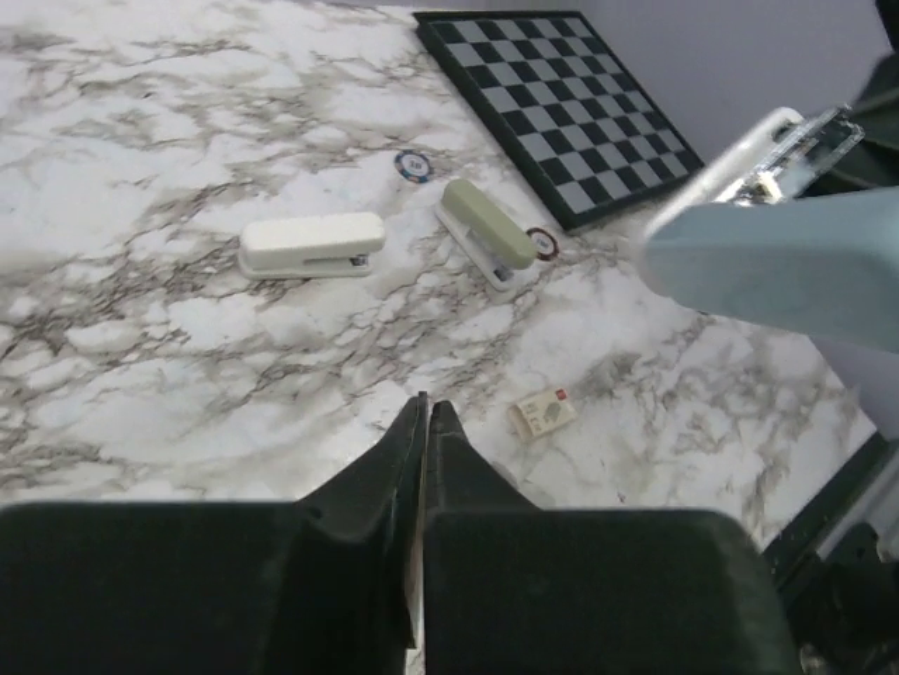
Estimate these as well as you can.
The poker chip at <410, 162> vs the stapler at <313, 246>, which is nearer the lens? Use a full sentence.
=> Measured from the camera, the closer of the poker chip at <410, 162> and the stapler at <313, 246> is the stapler.
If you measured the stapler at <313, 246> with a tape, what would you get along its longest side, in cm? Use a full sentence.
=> Measured along its longest side, the stapler at <313, 246> is about 10.2 centimetres.
